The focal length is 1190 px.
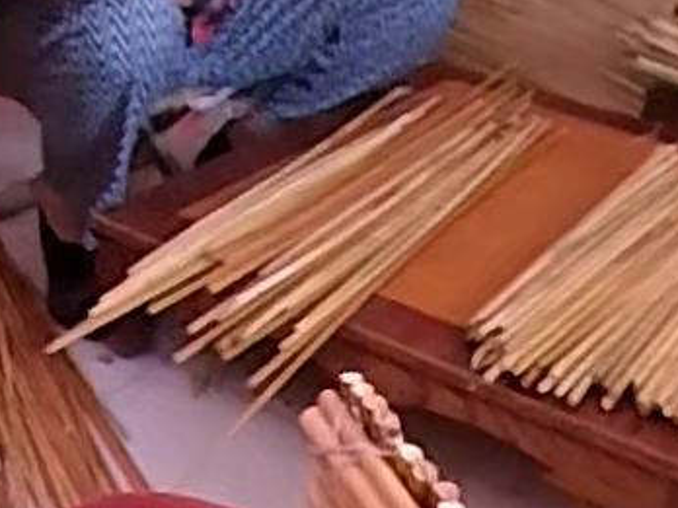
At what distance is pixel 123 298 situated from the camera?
3.454 ft

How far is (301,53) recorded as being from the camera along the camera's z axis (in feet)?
4.797

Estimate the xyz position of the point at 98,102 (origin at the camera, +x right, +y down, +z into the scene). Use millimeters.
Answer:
(-238, -151, 1200)

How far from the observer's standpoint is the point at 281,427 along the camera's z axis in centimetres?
118.7

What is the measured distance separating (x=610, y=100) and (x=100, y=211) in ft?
2.692

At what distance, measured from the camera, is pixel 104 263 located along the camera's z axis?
1.298m

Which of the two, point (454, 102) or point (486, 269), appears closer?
point (486, 269)

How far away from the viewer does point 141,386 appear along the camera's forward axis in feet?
4.213

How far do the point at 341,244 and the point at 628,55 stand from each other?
0.648m

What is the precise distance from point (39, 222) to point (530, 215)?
0.595 metres

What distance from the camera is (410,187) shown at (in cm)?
131.1

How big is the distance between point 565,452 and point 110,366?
0.544m

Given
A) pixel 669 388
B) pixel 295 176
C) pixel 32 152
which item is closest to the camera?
pixel 669 388

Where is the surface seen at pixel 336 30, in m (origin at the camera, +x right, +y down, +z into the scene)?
(-0.003, -0.271, 1.440)

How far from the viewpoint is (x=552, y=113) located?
1.500 m

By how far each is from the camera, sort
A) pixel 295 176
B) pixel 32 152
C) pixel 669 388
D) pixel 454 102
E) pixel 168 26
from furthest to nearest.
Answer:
pixel 32 152, pixel 454 102, pixel 295 176, pixel 168 26, pixel 669 388

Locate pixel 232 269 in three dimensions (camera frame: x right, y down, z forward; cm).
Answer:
(-10.0, 1.5, 113.8)

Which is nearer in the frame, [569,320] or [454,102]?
[569,320]

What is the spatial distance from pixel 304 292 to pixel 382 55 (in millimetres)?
486

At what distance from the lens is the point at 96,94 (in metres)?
1.187

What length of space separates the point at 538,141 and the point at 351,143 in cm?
22.8

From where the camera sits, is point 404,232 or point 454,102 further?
point 454,102

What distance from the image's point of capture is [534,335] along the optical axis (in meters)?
1.033
